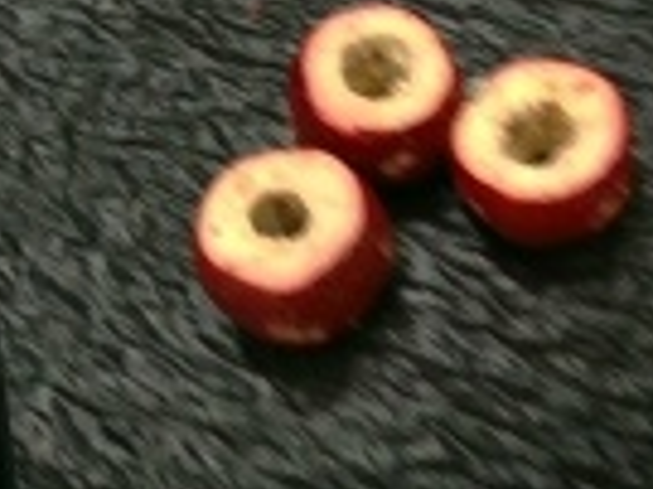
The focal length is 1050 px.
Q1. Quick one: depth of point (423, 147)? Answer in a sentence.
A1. The depth is 170 millimetres.

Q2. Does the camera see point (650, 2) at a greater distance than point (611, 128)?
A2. yes

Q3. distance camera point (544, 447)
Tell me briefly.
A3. Approximately 151 millimetres.

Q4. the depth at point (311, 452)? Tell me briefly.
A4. Around 163 millimetres.

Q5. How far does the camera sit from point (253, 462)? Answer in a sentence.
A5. It's roughly 163 millimetres from the lens.

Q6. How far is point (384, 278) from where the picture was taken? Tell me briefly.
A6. 168 millimetres, roughly.

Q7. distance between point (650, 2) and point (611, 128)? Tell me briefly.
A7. ~40 millimetres

